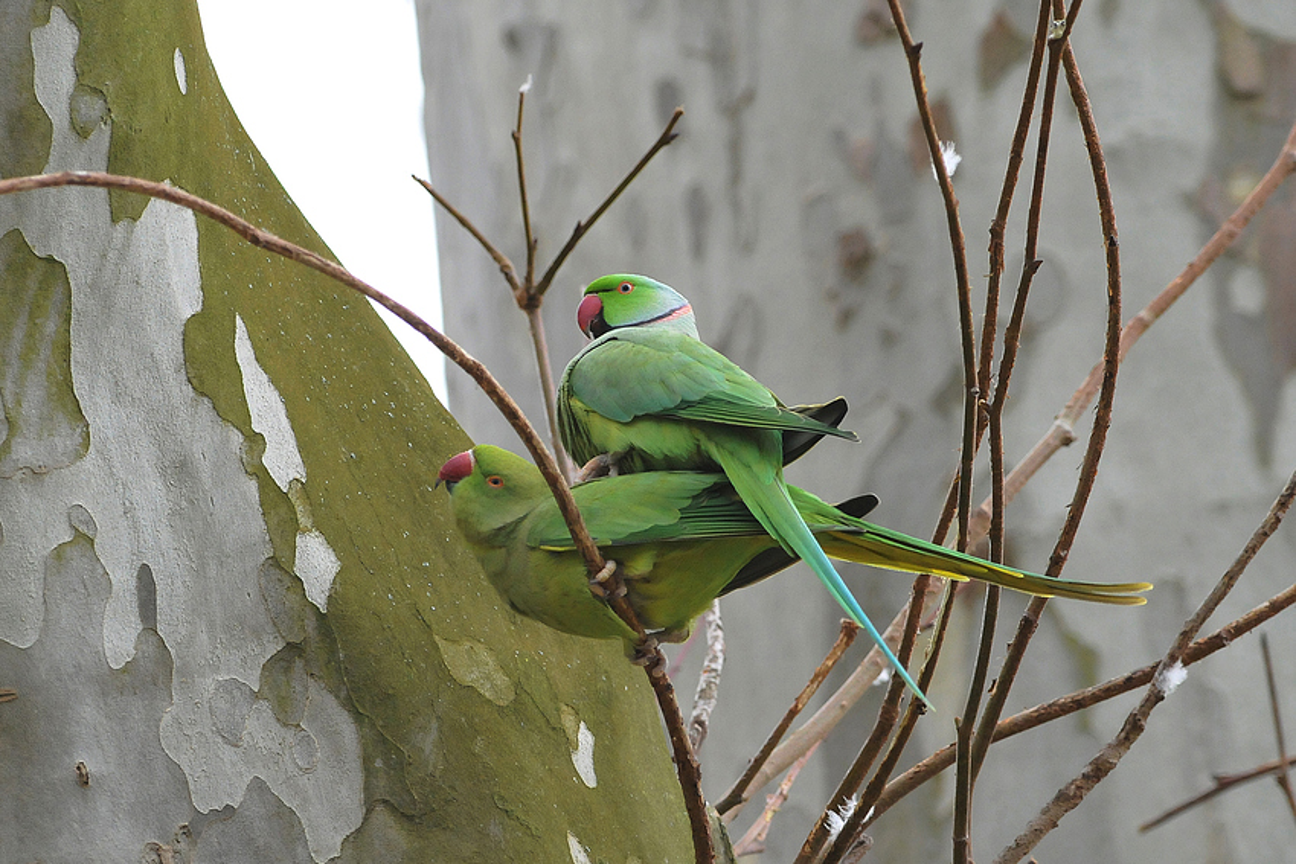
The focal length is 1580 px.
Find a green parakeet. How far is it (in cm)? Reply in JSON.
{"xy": [677, 543], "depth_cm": 87.4}
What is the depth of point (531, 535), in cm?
88.1
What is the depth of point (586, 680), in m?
1.071
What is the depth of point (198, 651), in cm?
91.4
